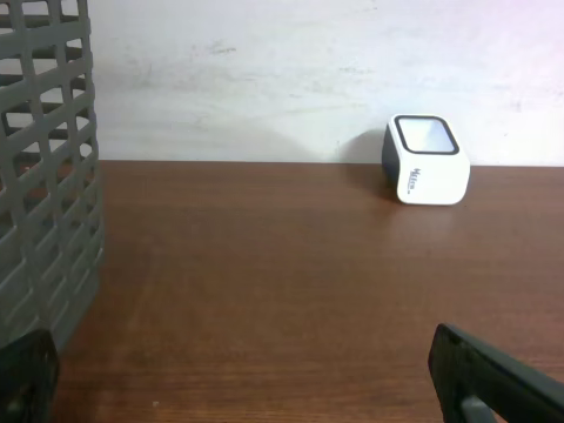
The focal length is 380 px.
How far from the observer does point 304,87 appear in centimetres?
58.4

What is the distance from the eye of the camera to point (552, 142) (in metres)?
0.655

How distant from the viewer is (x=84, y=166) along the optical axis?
0.267 metres

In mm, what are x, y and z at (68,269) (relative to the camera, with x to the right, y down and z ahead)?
(-153, 42, 260)

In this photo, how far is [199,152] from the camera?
2.048 ft

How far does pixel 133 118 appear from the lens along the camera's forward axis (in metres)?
0.589

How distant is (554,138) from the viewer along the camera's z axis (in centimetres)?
65.1

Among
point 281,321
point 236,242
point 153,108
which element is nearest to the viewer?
point 281,321

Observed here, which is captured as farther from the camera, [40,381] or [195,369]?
[195,369]

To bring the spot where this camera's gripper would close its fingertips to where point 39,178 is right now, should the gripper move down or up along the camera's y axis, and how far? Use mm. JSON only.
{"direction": "up", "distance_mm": 54}

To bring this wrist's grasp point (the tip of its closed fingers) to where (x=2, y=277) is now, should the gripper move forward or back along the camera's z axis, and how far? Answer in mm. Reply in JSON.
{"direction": "forward", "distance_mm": 90}

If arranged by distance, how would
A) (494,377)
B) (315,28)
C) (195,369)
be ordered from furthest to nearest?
(315,28)
(195,369)
(494,377)

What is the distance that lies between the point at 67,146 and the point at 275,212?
0.953 feet

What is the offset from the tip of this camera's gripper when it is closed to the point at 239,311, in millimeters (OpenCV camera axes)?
(-29, 55, 243)

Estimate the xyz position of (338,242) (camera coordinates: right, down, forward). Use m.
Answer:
(0.064, 0.036, 0.443)

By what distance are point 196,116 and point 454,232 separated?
1.316 ft

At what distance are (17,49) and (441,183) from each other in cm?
48.0

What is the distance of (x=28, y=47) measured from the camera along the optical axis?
0.182 m

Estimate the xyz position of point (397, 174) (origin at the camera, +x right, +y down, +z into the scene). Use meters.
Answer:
(0.151, -0.049, 0.519)

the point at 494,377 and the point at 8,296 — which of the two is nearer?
the point at 494,377

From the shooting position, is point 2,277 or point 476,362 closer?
point 476,362

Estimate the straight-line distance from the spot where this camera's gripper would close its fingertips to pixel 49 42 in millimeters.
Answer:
205

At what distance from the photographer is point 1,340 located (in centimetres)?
18.9

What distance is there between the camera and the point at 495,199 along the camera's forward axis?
56.2 centimetres

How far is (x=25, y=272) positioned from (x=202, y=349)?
14.6cm

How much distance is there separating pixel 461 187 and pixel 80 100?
460 millimetres

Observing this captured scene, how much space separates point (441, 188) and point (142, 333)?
1.333 feet
